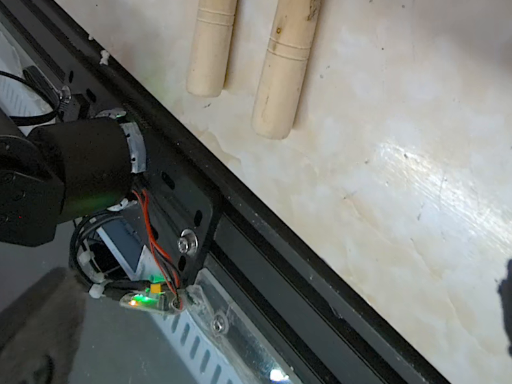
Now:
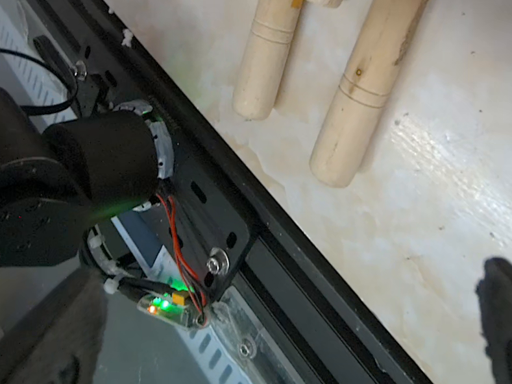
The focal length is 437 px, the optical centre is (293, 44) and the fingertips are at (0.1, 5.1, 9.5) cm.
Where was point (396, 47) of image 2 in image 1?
[305, 4]
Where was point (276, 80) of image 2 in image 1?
[222, 59]
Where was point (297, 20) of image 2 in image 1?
[235, 5]
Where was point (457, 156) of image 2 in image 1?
[370, 93]
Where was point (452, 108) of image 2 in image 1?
[361, 52]
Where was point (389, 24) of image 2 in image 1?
out of view
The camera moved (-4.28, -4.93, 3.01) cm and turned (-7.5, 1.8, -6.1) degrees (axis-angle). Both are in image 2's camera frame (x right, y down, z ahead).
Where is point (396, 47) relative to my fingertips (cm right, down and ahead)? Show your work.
In image 1: (305, 4)
Lens distortion: small
With the camera's turn undone = (305, 4) rotated by (7.5, -1.8, 6.1) degrees = (299, -54)
Shift in y = -54 − 47 = -101 px
Pixels from centre = -54 − 44 = -98 px
Depth = (focal length × move down − pixels from centre × move ahead) ÷ shift = (437 × (-4.93) − (-98) × 3.01) ÷ (-101) = (-2154.41 − (-294.98)) ÷ (-101) = -1859.43 ÷ (-101) = 18.4 cm
Right of the camera = (x − centre x) × depth ÷ focal length = (396 − 293) × 18.4 ÷ 437 = 4.3 cm
Down from the camera = (y − centre y) × depth ÷ focal length = (47 − 44) × 18.4 ÷ 437 = 0.1 cm
Offset = (right, down, depth) − fingertips = (4.3, 0.1, 18.4) − (0.1, 5.1, 9.5) = (4.2, -5.0, 8.9) cm
If I closed now, would that point be between the fingertips? no
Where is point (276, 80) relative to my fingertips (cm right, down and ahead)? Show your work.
In image 1: (222, 59)
Lens distortion: small
With the camera's turn undone = (222, 59) rotated by (7.5, -1.8, 6.1) degrees = (209, -7)
Shift in y = -7 − 80 = -87 px
Pixels from centre = -7 − 44 = -51 px
Depth = (focal length × move down − pixels from centre × move ahead) ÷ shift = (437 × (-4.93) − (-51) × 3.01) ÷ (-87) = (-2154.41 − (-153.51)) ÷ (-87) = -2000.9 ÷ (-87) = 23.0 cm
Right of the camera ≈ -0.9 cm
Down from the camera ≈ 1.7 cm
Offset = (right, down, depth) − fingertips = (-0.9, 1.7, 23.0) − (0.1, 5.1, 9.5) = (-1.0, -3.4, 13.5) cm
If I closed now, would that point be between the fingertips? no
